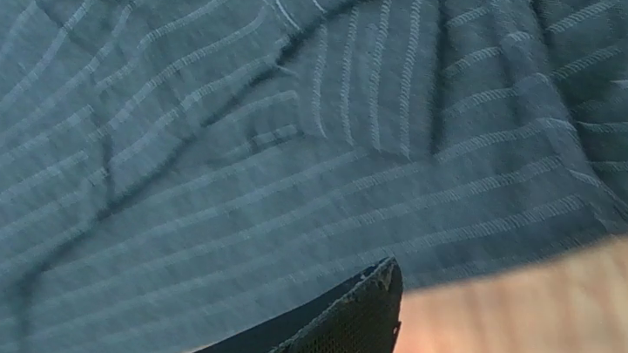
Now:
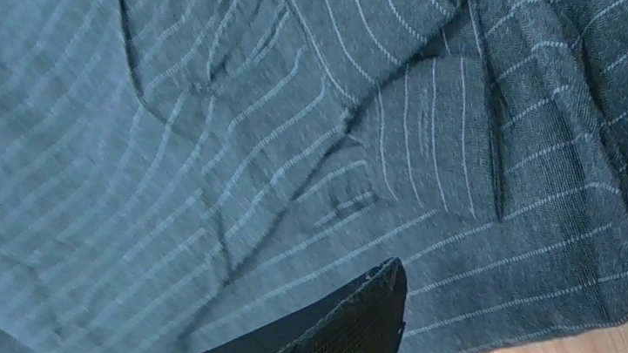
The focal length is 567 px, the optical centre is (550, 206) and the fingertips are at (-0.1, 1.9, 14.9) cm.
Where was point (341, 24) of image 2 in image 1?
out of view
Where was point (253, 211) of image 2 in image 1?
[153, 135]
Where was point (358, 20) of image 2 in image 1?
out of view
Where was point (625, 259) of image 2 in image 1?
[569, 196]
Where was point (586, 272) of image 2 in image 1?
[520, 213]
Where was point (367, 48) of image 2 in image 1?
out of view
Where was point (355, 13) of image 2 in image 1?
out of view
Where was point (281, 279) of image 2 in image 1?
[172, 214]
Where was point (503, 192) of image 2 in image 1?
[437, 131]
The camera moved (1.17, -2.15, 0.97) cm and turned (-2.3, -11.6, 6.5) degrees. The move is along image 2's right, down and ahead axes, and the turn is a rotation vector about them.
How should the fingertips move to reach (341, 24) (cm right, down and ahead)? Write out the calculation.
Match in image 1: out of view, so can't triangulate
Depth by eye: about 16.4 cm
Right of the camera = (x - centre x) * depth / focal length = (341 - 550) * 16.4 / 567 = -6.0 cm
Down from the camera = (y - centre y) * depth / focal length = (24 - 206) * 16.4 / 567 = -5.3 cm
Offset = (right, down, depth) - fingertips = (-6.0, -5.3, 16.4) - (-0.1, 1.9, 14.9) = (-5.9, -7.2, 1.5) cm
If I closed now, would that point be between the fingertips? no
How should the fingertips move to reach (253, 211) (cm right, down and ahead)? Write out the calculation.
Match in image 1: (153, 135)
Lens distortion: small
Corrected for the turn = (153, 135) rotated by (2.3, 11.6, -6.5) degrees = (297, 155)
Parallax in y = 155 - 211 = -56 px
Pixels from centre = 155 - 206 = -51 px
Depth = (focal length * move down - pixels from centre * move ahead) / parallax = (567 * (-2.15) - (-51) * 0.97) / (-56) = (-1219.05 - (-49.47)) / (-56) = -1169.58 / (-56) = 20.9 cm
Right of the camera: about -11.1 cm
Down from the camera: about 0.2 cm
Offset = (right, down, depth) - fingertips = (-11.1, 0.2, 20.9) - (-0.1, 1.9, 14.9) = (-11.0, -1.7, 6.0) cm
If I closed now, would that point be between the fingertips? no
